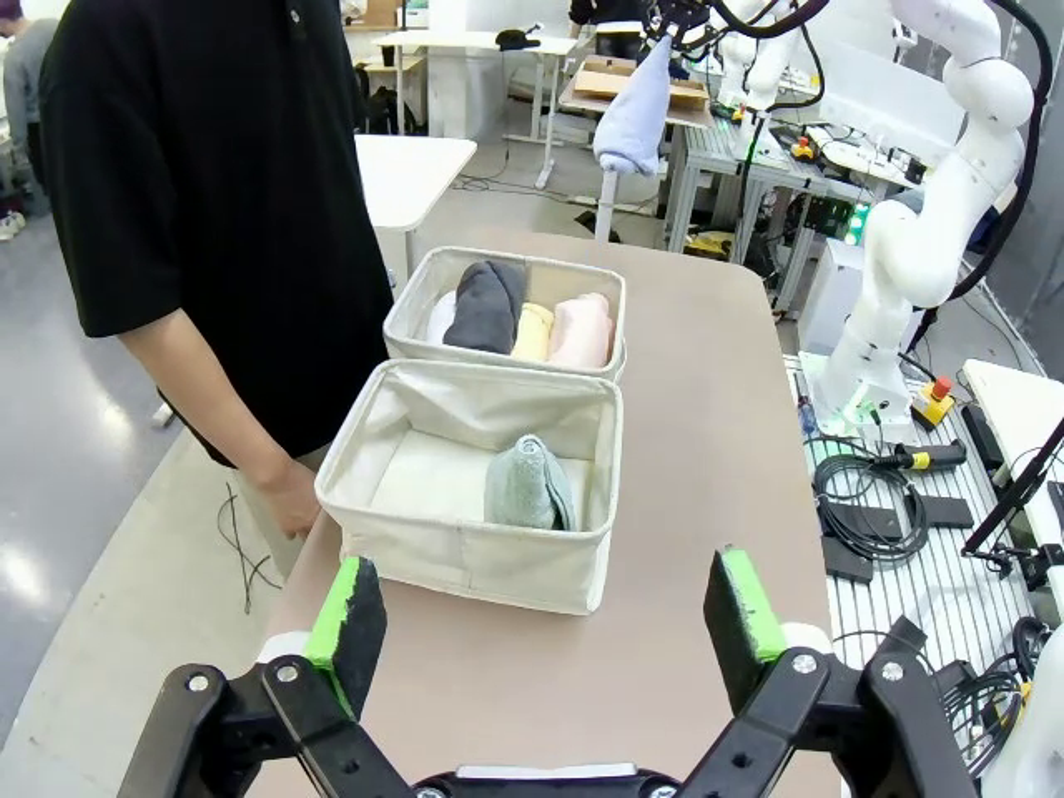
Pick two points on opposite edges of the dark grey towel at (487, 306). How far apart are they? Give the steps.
Physical size: about 8.2 cm
Edges: (457, 300), (519, 314)
Size in pixels = sqrt((519 - 457)^2 + (314 - 300)^2) = 64 px
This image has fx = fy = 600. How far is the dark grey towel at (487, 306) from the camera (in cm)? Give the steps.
Depth = focal length * physical size / size in pixels = 600 * 8.2 / 64 = 76.9 cm
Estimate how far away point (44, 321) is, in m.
2.30
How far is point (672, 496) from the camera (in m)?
0.71
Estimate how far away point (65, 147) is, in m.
0.37
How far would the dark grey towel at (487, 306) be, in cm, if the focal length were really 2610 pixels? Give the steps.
Depth = focal length * physical size / size in pixels = 2610 * 8.2 / 64 = 334.4 cm
